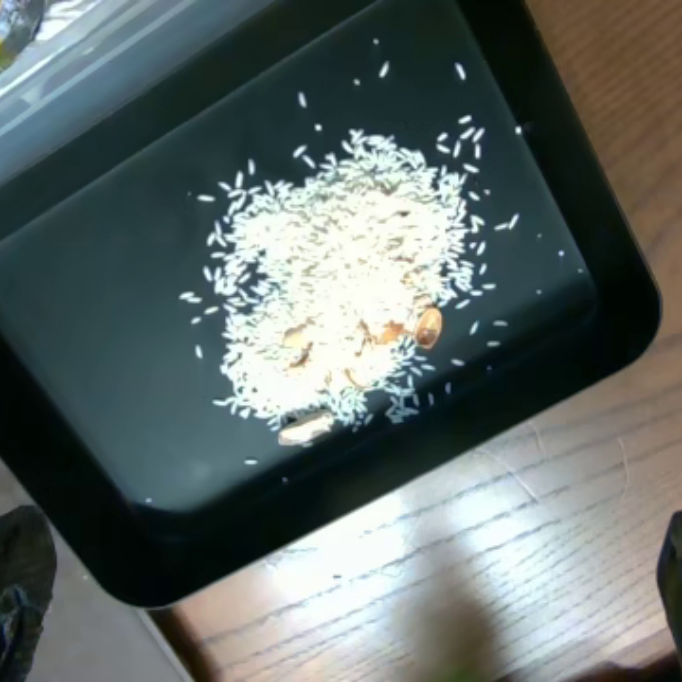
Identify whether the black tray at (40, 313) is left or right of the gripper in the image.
left

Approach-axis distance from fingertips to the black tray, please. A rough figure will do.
~7 inches

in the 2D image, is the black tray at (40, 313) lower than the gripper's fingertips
no

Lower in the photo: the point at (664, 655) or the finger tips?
the point at (664, 655)

